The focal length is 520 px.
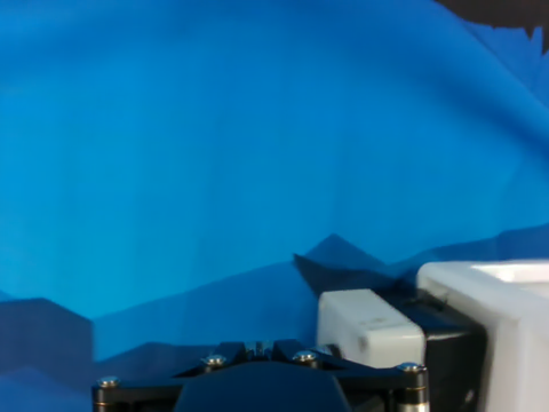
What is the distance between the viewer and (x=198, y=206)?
30.3 cm

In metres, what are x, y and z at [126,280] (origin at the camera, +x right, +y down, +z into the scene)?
(-0.086, 0.043, 0.297)

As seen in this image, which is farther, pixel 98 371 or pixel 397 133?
pixel 397 133

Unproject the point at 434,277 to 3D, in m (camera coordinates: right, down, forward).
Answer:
(0.100, 0.045, 0.327)

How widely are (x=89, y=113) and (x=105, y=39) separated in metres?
0.041

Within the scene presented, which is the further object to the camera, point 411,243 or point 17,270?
point 411,243

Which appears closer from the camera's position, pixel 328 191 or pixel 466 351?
pixel 466 351

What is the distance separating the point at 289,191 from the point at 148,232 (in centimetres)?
8.8

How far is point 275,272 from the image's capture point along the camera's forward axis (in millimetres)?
318

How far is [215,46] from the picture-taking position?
11.60 inches

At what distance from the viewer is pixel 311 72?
309 mm

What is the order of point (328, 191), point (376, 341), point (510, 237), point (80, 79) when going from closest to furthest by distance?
point (376, 341), point (80, 79), point (328, 191), point (510, 237)

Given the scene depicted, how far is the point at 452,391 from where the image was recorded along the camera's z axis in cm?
27.2

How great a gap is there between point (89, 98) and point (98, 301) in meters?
0.114

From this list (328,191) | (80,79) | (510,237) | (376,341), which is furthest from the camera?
(510,237)

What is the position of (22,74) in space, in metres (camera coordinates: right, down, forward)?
(-0.133, -0.069, 0.273)

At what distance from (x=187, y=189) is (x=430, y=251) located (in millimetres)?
164

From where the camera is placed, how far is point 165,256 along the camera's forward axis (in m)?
0.301

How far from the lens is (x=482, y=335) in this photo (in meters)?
0.274

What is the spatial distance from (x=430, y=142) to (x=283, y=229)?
0.110 meters

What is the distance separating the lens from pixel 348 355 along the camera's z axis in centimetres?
27.7

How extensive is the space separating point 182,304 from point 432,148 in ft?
0.607

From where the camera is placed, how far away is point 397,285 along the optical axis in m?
0.338
